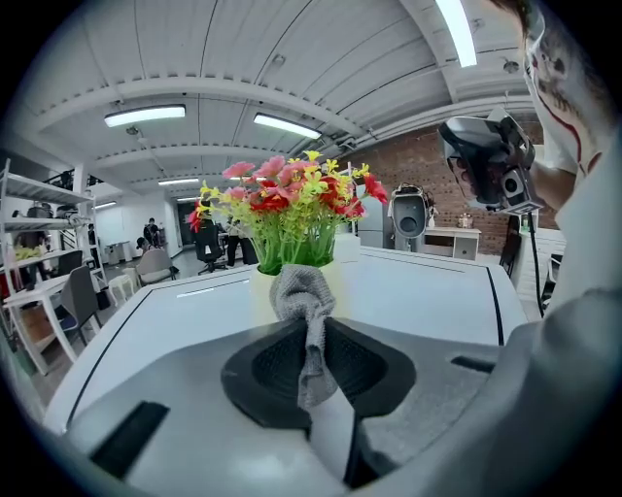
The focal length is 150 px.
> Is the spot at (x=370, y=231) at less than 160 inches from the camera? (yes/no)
yes
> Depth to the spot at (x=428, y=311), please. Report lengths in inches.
6.5 inches from the camera.
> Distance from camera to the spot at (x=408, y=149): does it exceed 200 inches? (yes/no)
no
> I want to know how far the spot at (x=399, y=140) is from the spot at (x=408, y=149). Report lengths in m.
Best guess: 0.289 meters.
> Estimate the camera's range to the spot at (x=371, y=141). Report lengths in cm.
Its depth is about 256.1 centimeters.
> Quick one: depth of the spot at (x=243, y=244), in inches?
About 107.7 inches.
